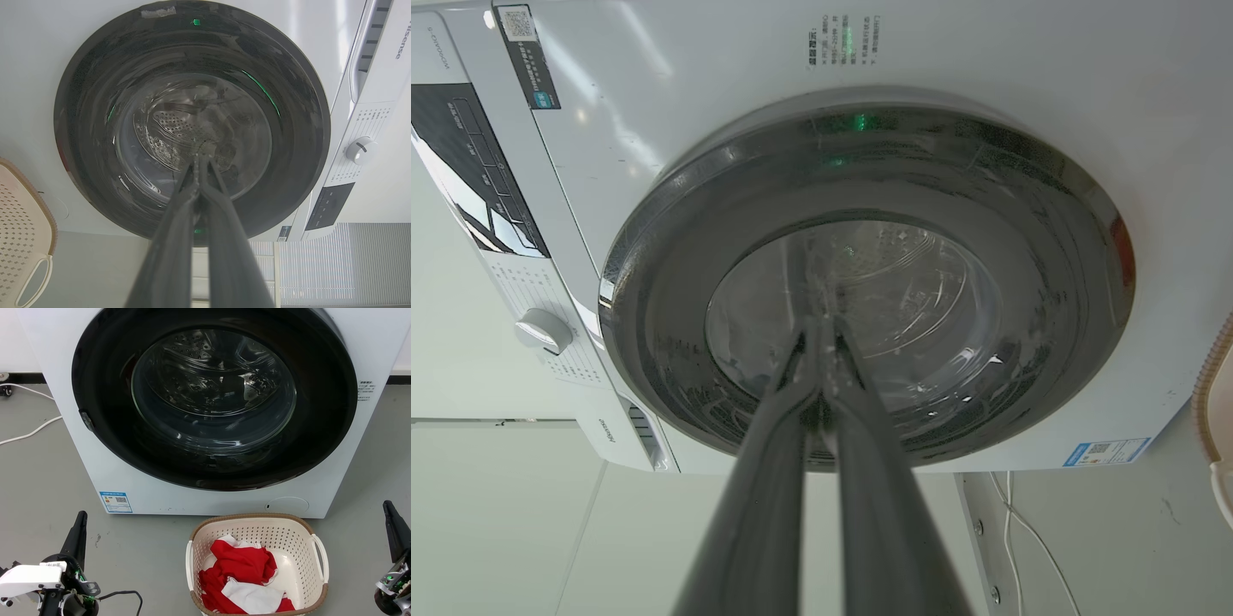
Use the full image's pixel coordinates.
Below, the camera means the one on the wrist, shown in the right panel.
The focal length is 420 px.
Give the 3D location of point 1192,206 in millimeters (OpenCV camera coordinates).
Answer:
(330, -90, 372)

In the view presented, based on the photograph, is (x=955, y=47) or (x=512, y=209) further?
(x=512, y=209)

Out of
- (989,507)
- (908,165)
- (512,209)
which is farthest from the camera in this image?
(989,507)

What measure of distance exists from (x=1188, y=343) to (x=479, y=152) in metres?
0.755

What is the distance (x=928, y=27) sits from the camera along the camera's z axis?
0.276 metres

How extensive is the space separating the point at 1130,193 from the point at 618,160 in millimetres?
431

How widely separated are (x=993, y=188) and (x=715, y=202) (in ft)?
0.631

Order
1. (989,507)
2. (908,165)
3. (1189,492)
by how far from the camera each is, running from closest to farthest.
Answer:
(908,165) → (1189,492) → (989,507)

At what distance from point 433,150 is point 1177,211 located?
0.677 metres

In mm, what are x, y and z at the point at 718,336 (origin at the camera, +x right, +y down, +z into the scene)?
(-105, 29, 427)

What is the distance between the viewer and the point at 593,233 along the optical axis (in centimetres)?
39.3

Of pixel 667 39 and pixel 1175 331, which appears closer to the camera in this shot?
pixel 667 39

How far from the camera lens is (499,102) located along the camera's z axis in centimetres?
33.0

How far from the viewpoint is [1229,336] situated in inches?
15.14

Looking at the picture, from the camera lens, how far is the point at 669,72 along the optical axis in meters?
0.290

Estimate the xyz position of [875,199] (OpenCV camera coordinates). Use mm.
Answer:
(37, -77, 301)

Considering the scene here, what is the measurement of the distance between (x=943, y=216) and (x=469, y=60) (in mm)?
386

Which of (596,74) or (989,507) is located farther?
(989,507)

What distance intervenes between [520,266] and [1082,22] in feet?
1.756

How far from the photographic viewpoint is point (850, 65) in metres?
0.287

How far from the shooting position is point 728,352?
0.448 m

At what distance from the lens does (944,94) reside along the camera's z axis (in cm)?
29.9

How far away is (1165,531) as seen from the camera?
628 mm
